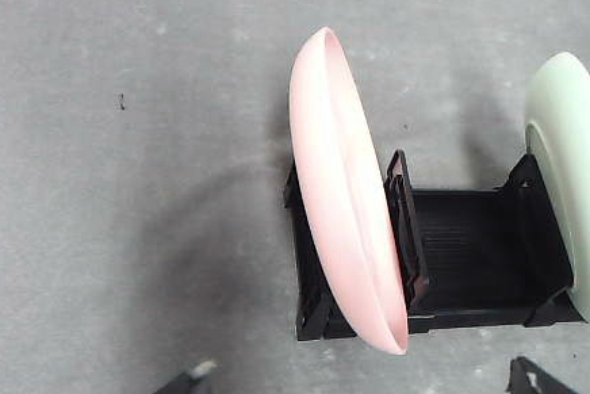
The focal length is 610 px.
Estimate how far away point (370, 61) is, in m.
0.57
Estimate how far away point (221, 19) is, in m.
0.55
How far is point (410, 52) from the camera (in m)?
0.59
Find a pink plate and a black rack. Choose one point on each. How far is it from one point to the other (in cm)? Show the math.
Pink plate: pixel (332, 144), depth ≈ 28.8 cm
Black rack: pixel (482, 252), depth ≈ 49.3 cm
Difference across the image ≈ 12.5 cm
Depth difference = 49.3 − 28.8 = 20.5 cm
Total distance = √(difference across the image² + depth difference²) = √(12.5² + 20.5²) = 24.0 cm
